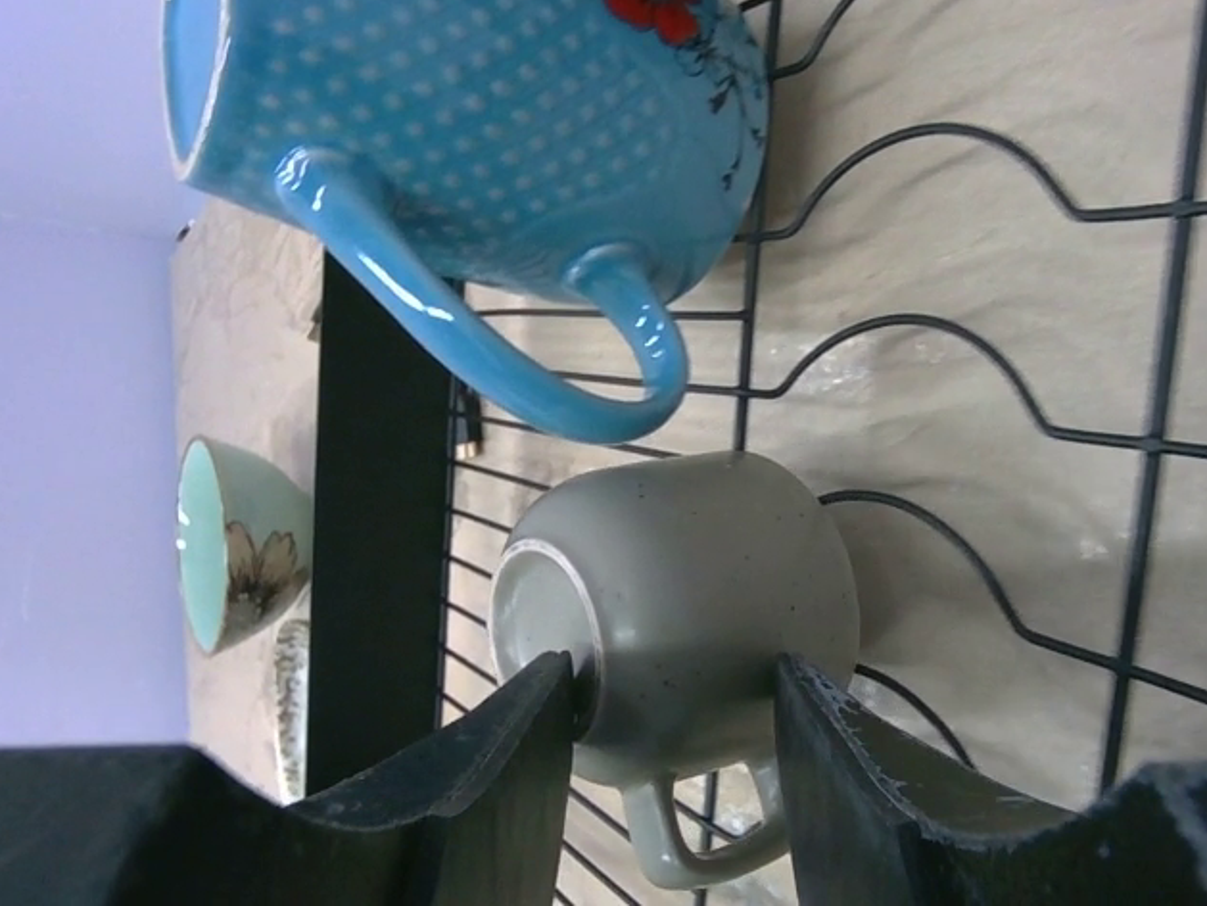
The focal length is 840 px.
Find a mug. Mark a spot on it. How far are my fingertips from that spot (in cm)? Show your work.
Where the fingertips would meet: at (675, 661), depth ≈ 14.6 cm
Mug: at (501, 137), depth ≈ 14.9 cm
Forward = object depth − fingertip depth = 14.9 − 14.6 = 0.3 cm
Right of the fingertips ≈ -3.1 cm
Down from the fingertips ≈ -9.3 cm
Total distance = √(forward² + right² + down²) = √(0.3² + (-3.1)² + (-9.3)²) = 9.8 cm
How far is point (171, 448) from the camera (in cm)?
81.6
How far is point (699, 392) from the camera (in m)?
0.203
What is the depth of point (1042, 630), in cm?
14.3
